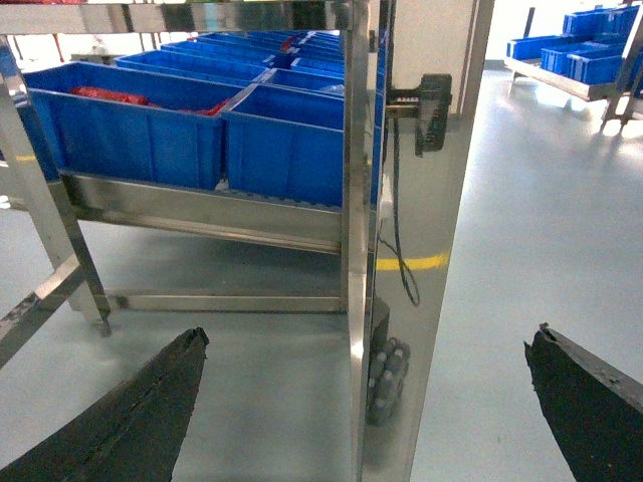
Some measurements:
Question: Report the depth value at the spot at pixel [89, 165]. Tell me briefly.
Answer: 88.2 cm.

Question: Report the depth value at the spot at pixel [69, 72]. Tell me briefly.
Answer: 103.3 cm.

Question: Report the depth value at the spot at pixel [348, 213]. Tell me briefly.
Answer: 75.7 cm.

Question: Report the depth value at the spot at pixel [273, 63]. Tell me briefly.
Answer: 179.0 cm.

